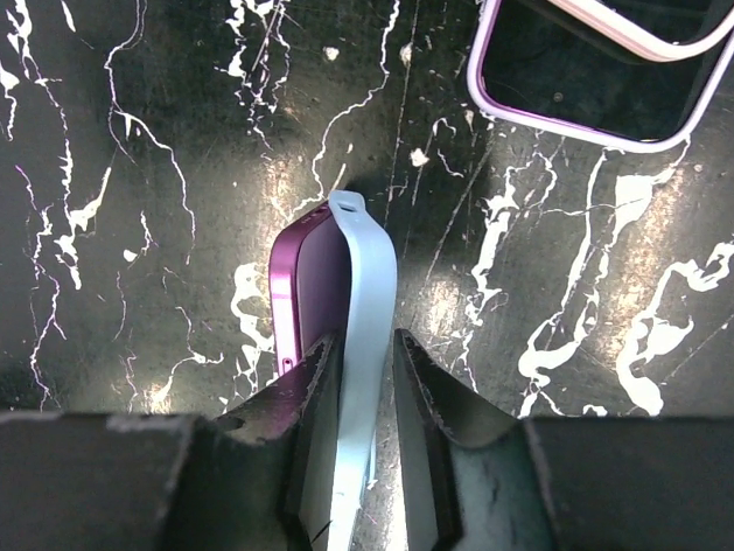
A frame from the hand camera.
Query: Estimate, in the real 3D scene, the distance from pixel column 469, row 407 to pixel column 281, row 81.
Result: 14.0 cm
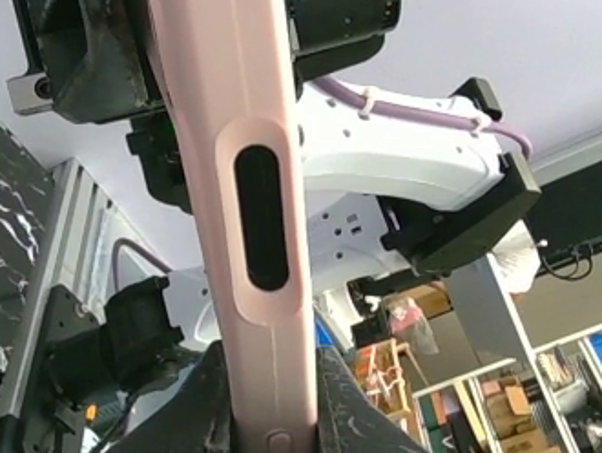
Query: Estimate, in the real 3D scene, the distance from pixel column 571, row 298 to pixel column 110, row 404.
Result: 423.8 cm
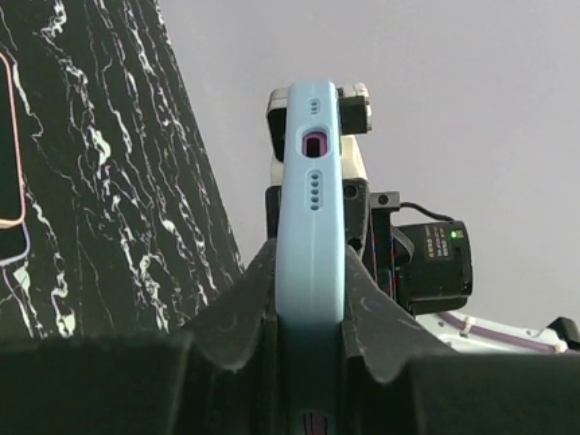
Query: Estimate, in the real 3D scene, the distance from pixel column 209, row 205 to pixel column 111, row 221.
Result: 24.1 cm
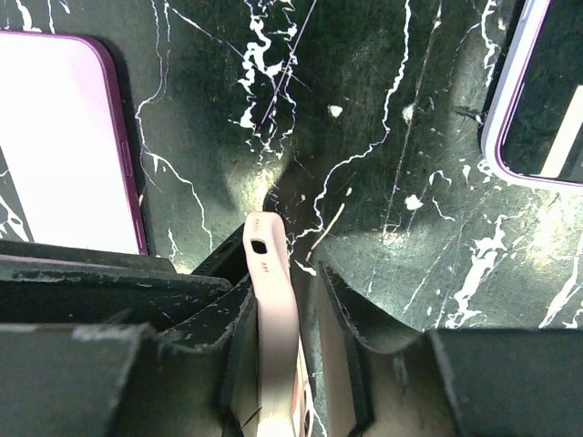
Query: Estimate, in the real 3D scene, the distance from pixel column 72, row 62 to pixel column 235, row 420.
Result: 15.3 cm
